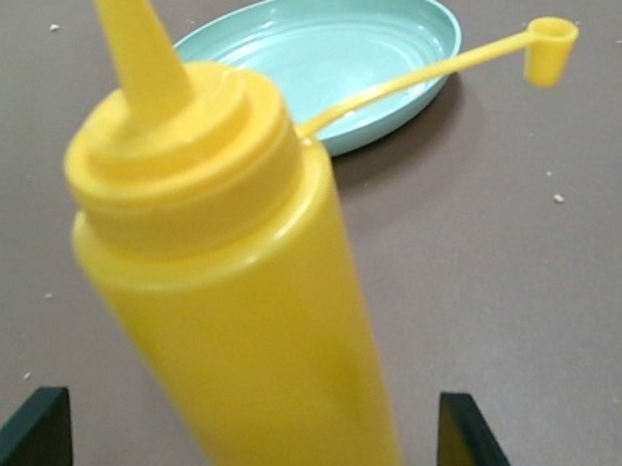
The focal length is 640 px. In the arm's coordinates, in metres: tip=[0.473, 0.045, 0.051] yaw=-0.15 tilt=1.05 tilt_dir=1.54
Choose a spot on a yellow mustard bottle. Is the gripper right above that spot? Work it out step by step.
Yellow mustard bottle: at (209, 230)
Where the gripper would land: (260, 406)
Error right in the image ~ 0.014 m, after correcting for the viewing angle (in raw pixels, the point is left of the landing spot)
Error up in the image ~ -0.024 m, after correcting for the viewing angle (in raw pixels, the point is above the landing spot)
Image right, in the arm's axes = (cos(yaw), sin(yaw)) = (cos(-0.15), sin(-0.15)) = (0.989, -0.149)
Image up, in the arm's axes = (-sin(yaw), cos(yaw)) = (0.149, 0.989)
Move = error right * image right + error up * image up = 0.014 * (0.989, -0.149) + (-0.024) * (0.149, 0.989) = (0.010, -0.026) m
New position = tip + move = (0.473, 0.045) + (0.010, -0.026) = (0.483, 0.019) m
Distance to move = sqrt(0.010**2 + (-0.026)**2) = 0.028 m
Lined up (within 0.02 m)? 0.028 >= 0.02, so no
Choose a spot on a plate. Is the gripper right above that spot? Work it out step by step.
Plate: at (337, 41)
Where the gripper would land: (260, 406)
Error right in the image ~ 0.029 m
Error up in the image ~ 0.305 m
Image right, in the arm's axes = (cos(yaw), sin(yaw)) = (cos(-0.15), sin(-0.15)) = (0.989, -0.149)
Image up, in the arm's axes = (-sin(yaw), cos(yaw)) = (0.149, 0.989)
Move = error right * image right + error up * image up = 0.029 * (0.989, -0.149) + 0.305 * (0.149, 0.989) = (0.074, 0.297) m
New position = tip + move = (0.473, 0.045) + (0.074, 0.297) = (0.547, 0.342) m
Distance to move = sqrt(0.074**2 + 0.297**2) = 0.306 m
Lined up (within 0.02 m)? 0.306 >= 0.02, so no
